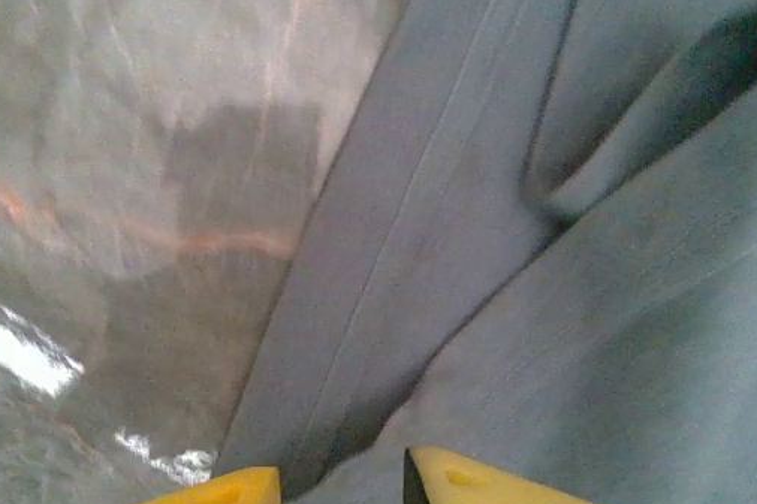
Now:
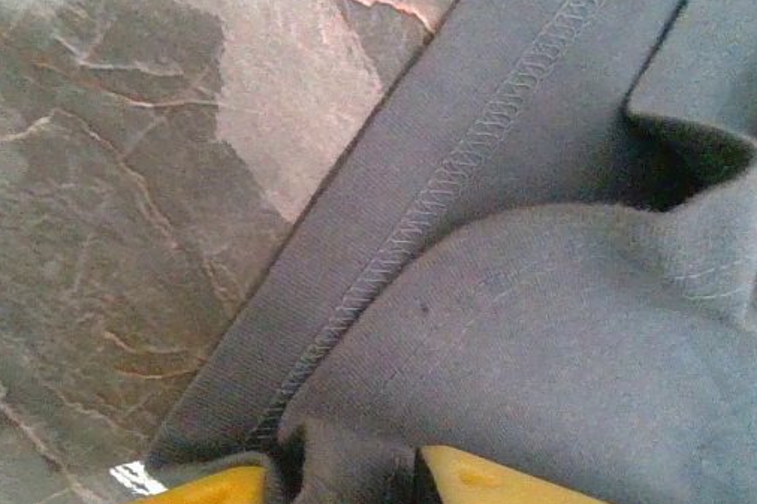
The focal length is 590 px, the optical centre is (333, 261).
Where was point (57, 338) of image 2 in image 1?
out of view
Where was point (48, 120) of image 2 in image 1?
out of view
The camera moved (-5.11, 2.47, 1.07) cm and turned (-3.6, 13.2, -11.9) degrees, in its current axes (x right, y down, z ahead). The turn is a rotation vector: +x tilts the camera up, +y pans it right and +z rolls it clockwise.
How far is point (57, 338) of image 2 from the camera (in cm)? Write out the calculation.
Same point in image 1: out of view, so can't triangulate
Estimated depth ≈ 9.2 cm
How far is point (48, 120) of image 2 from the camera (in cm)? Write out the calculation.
Same point in image 1: out of view, so can't triangulate
Estimated depth ≈ 8.3 cm
